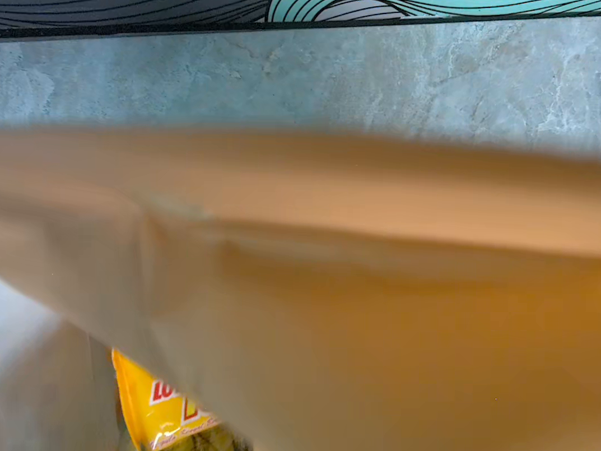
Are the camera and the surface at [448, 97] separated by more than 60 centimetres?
no
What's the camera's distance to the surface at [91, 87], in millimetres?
roughly 389 millimetres
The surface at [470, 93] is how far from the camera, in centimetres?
roughly 38.4 centimetres
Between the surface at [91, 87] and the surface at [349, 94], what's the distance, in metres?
roughly 0.240 metres
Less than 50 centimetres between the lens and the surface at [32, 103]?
yes
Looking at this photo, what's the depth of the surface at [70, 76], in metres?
roughly 0.391 metres
